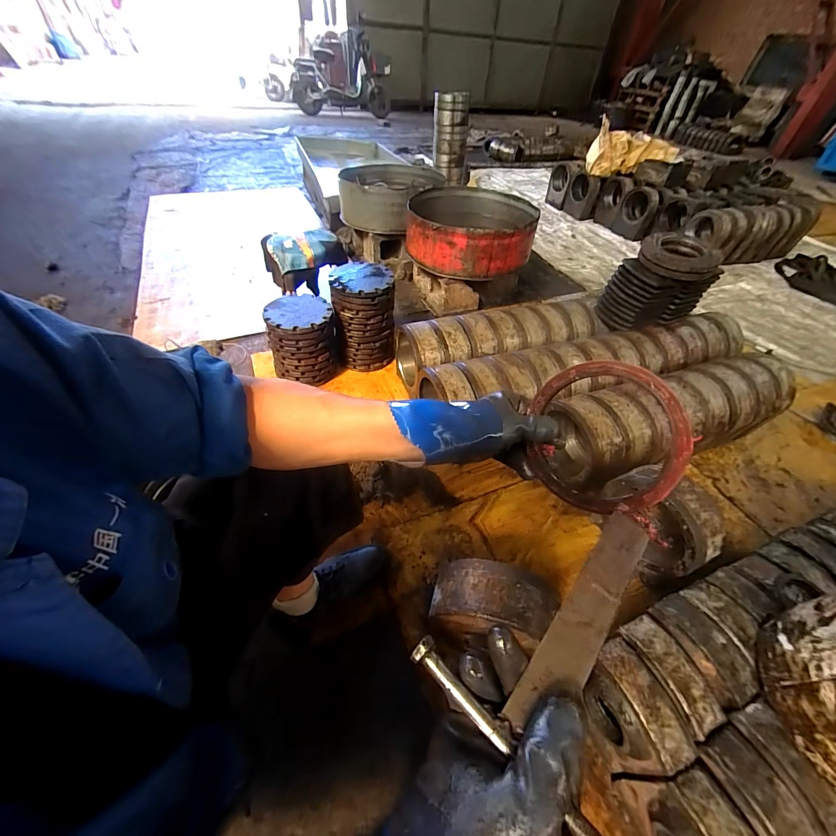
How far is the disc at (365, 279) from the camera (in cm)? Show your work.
Edge pixels: (328, 277), (394, 277)
Physical size ~ 22.3 cm
Apparent size = 394 - 328 = 66 px
Focal length ~ 360 px
Depth = focal length * physical size / apparent size = 360 * 22.3 / 66 = 121.6 cm
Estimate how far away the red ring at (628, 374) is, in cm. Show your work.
Edge pixels: (525, 448), (694, 448)
Physical size ~ 17.6 cm
Apparent size = 694 - 525 = 169 px
Depth = focal length * physical size / apparent size = 360 * 17.6 / 169 = 37.5 cm
